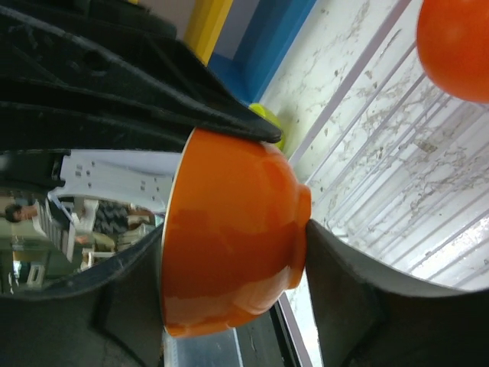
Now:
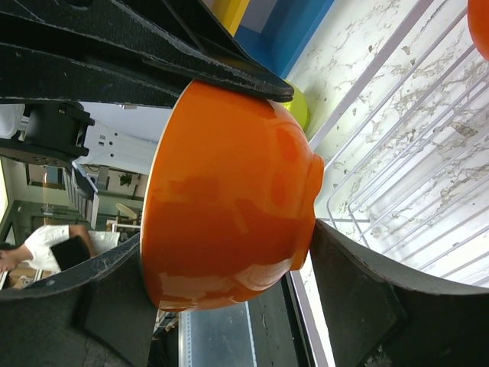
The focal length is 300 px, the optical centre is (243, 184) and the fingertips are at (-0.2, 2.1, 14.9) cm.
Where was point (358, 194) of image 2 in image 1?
[335, 210]
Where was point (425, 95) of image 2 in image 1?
[389, 116]
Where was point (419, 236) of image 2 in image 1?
[394, 248]
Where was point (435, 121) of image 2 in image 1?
[399, 139]
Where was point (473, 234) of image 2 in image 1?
[442, 243]
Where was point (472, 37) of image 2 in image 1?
[422, 66]
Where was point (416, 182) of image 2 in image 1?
[388, 196]
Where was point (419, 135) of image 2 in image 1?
[387, 152]
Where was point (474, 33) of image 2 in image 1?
[424, 62]
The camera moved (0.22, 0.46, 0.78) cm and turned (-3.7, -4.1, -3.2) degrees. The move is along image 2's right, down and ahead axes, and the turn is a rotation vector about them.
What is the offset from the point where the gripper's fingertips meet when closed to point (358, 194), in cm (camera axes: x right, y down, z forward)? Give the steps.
Same point in image 1: (335, 210)
Lens distortion: small
Corrected for the turn = (335, 210) rotated by (3.7, 4.1, 3.2) degrees = (358, 197)
Disparity in y = 197 - 194 = 3 px, too small to triangulate
Depth by eye ≈ 36.4 cm
Right of the camera ≈ 14.1 cm
Down from the camera ≈ 1.3 cm
From the fingertips = (right, down, depth) - fingertips = (14.1, 1.3, 36.4) - (-0.2, 2.1, 14.9) = (14.3, -0.8, 21.5) cm
Between the fingers? no
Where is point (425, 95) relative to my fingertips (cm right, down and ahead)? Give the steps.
Same point in image 1: (389, 116)
Lens distortion: small
Corrected for the turn = (389, 116) rotated by (3.7, 4.1, 3.2) degrees = (424, 102)
Disparity in y = 102 - 95 = 7 px, too small to triangulate
Depth by eye ≈ 25.8 cm
Right of the camera ≈ 15.9 cm
Down from the camera ≈ -7.7 cm
From the fingertips = (right, down, depth) - fingertips = (15.9, -7.7, 25.8) - (-0.2, 2.1, 14.9) = (16.1, -9.8, 10.9) cm
Between the fingers? no
